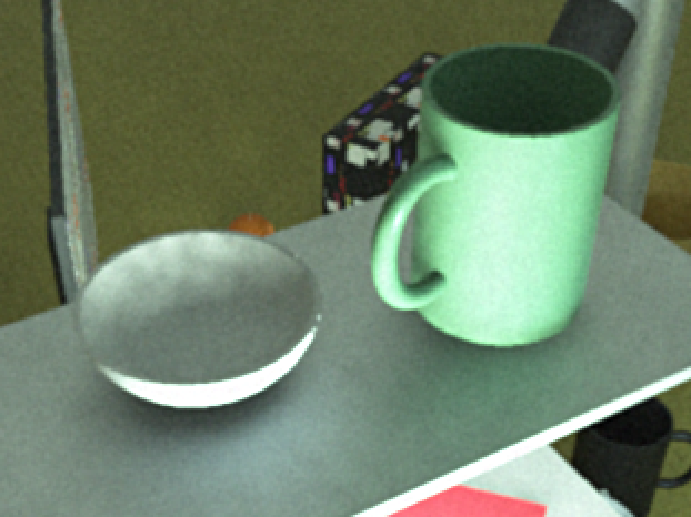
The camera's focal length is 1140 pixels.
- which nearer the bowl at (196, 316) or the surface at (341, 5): bowl at (196, 316)
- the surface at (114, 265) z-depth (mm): 470
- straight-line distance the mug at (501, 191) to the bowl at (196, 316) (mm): 140
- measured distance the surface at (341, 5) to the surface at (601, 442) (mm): 1176
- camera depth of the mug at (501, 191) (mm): 431
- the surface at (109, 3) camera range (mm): 2033
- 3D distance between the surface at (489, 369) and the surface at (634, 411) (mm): 677
